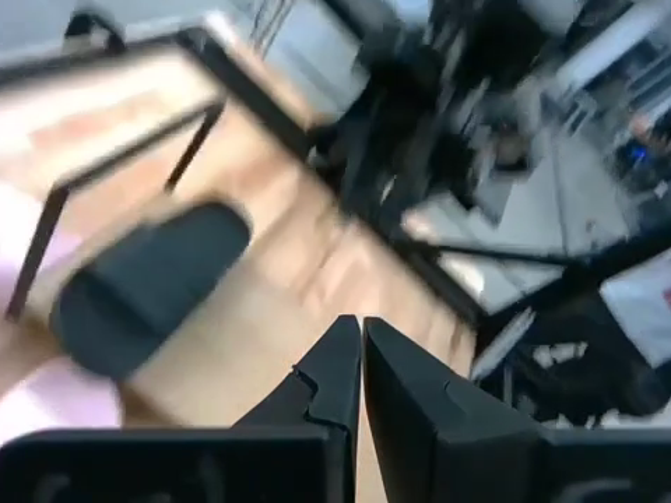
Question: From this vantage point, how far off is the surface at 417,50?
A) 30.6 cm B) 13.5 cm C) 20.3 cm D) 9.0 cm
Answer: A

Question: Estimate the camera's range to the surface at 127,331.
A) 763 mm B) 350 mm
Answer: B

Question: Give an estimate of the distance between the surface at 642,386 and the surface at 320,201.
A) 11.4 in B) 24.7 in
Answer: B

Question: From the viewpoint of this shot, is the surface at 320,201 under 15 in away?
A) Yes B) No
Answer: B

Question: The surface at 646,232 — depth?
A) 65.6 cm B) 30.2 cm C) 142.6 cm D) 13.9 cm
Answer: A

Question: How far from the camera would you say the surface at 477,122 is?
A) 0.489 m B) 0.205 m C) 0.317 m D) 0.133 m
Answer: C

